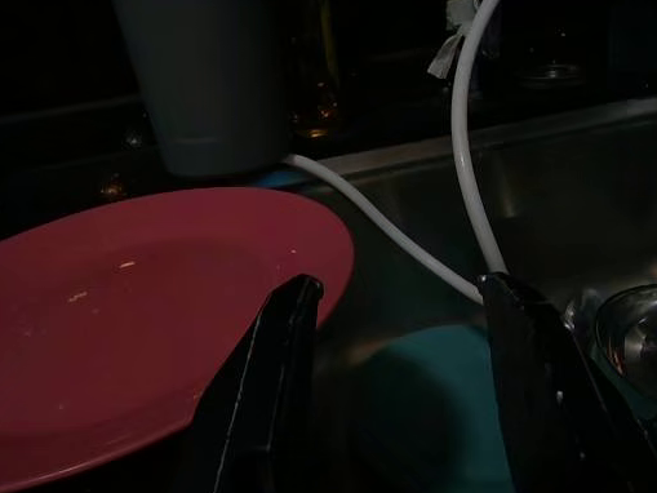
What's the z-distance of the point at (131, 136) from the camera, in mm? 528 mm
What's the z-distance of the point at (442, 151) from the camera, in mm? 480 mm
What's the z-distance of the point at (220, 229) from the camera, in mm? 312 mm
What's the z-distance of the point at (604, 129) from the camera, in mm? 490 mm
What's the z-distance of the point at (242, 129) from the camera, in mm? 412 mm
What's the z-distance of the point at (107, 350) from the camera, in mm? 244 mm
